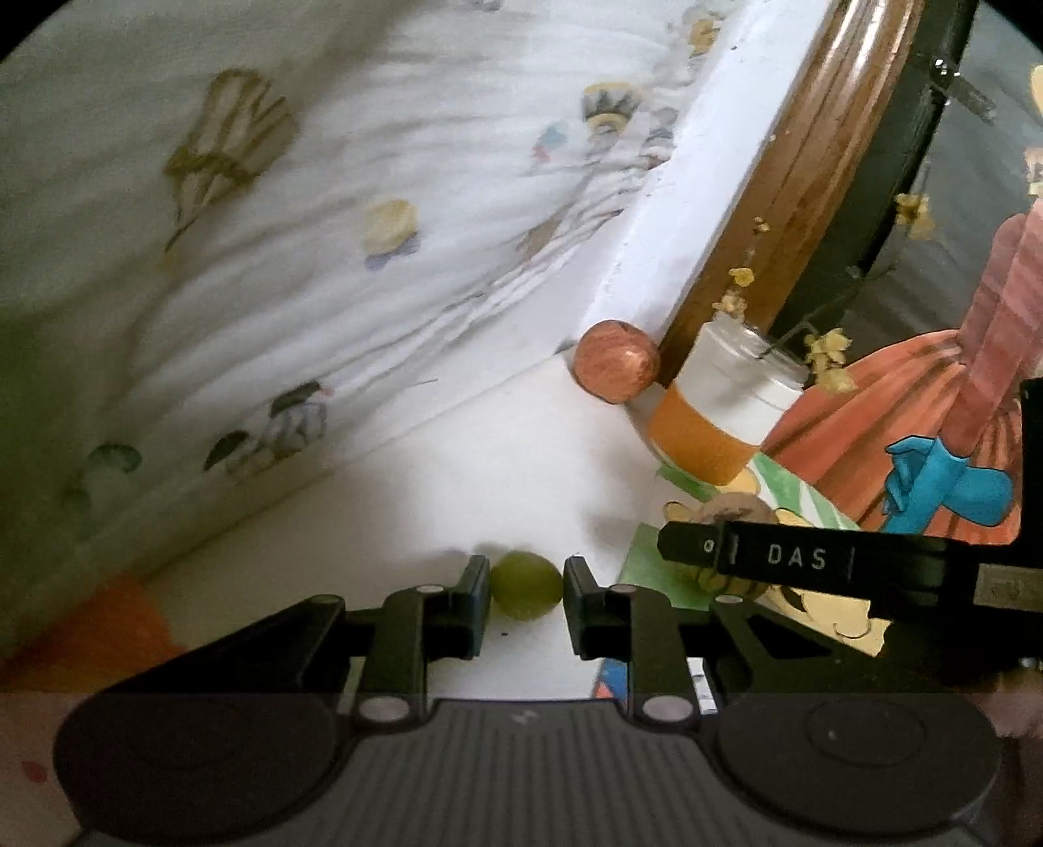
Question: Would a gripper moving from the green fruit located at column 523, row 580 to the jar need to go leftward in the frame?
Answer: no

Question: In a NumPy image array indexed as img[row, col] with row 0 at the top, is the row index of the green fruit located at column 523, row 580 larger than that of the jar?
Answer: yes

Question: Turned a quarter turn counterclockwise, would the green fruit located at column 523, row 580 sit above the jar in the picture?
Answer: no

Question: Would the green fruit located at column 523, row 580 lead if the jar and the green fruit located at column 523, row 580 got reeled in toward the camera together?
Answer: yes

